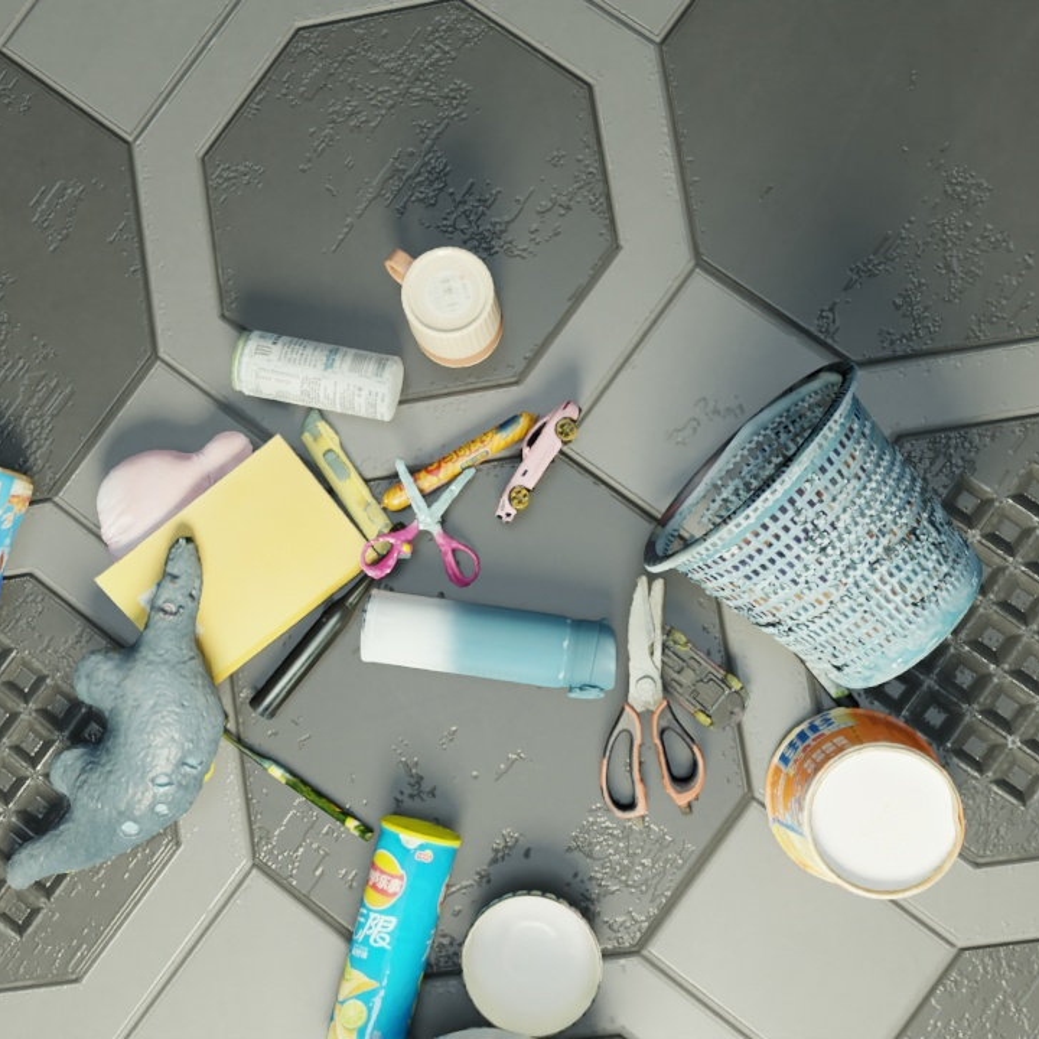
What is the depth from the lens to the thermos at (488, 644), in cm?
114.1
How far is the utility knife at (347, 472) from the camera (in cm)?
119.5
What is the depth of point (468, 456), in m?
1.17
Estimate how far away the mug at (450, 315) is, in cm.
115.3
